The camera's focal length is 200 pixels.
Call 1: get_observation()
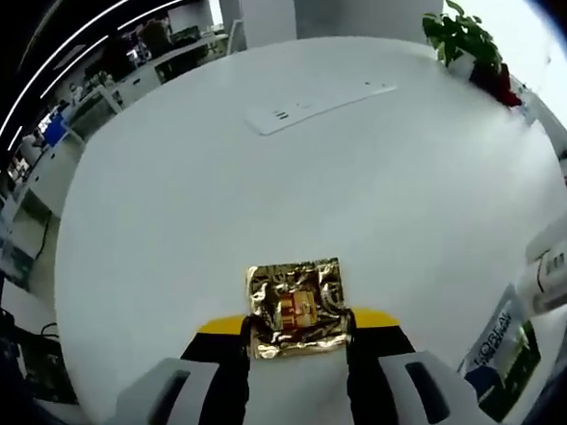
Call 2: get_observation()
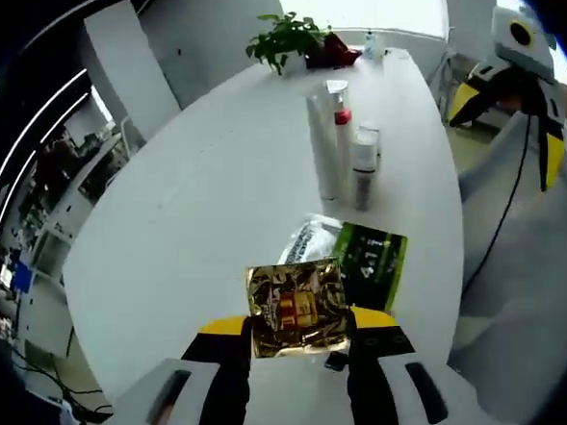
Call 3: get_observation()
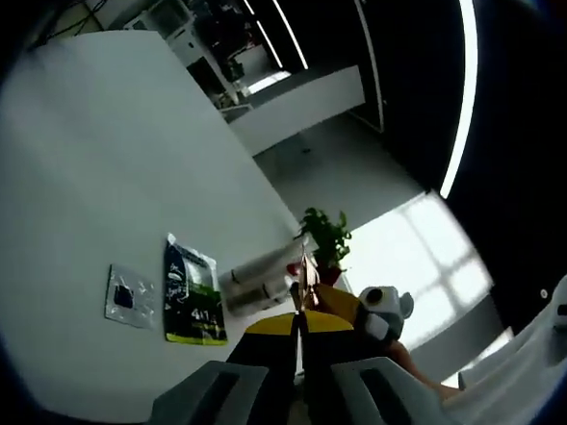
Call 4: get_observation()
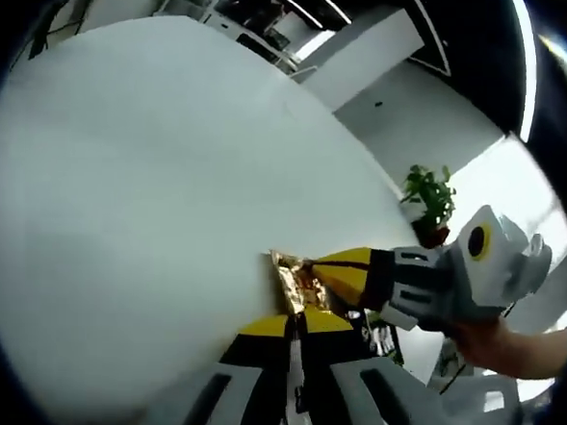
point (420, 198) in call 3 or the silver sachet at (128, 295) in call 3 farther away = point (420, 198) in call 3
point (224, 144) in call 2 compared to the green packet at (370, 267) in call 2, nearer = the green packet at (370, 267) in call 2
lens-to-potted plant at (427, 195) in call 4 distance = 81 centimetres
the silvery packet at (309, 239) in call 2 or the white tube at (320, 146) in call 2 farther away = the silvery packet
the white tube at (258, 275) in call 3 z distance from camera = 34 centimetres
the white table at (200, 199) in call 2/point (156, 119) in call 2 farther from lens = point (156, 119) in call 2
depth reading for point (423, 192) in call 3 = 251 centimetres
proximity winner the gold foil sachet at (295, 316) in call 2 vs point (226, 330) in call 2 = point (226, 330) in call 2
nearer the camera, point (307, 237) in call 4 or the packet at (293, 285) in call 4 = the packet at (293, 285) in call 4
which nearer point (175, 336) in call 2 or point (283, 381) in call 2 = point (283, 381) in call 2
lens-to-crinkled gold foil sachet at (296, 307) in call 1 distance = 13 centimetres
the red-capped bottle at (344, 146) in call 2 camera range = 25 centimetres
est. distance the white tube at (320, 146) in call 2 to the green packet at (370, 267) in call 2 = 16 centimetres
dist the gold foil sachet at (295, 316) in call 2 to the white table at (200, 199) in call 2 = 36 centimetres
